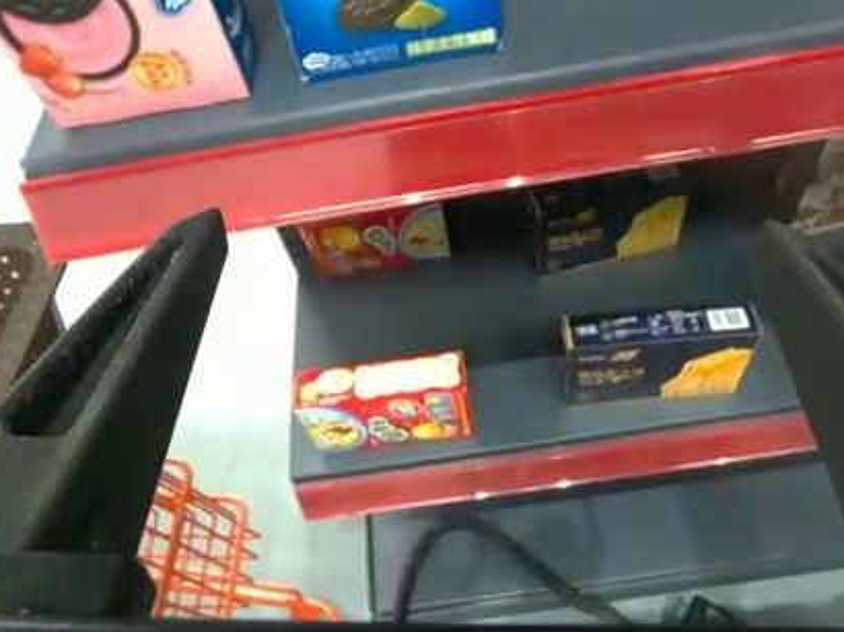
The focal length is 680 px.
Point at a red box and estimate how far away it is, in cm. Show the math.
Location: (373, 404)
Edge pixels: (297, 415), (469, 393)
Apparent span = √((469 - 297)² + (415 - 393)²) = 173 px
Physical span ≈ 16.7 cm
Distance from the camera = focal length · physical span / apparent span = 680 · 16.7 / 173 = 65.6 cm
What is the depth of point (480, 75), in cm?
30.0
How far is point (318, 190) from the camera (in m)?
0.31
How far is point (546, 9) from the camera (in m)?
0.33
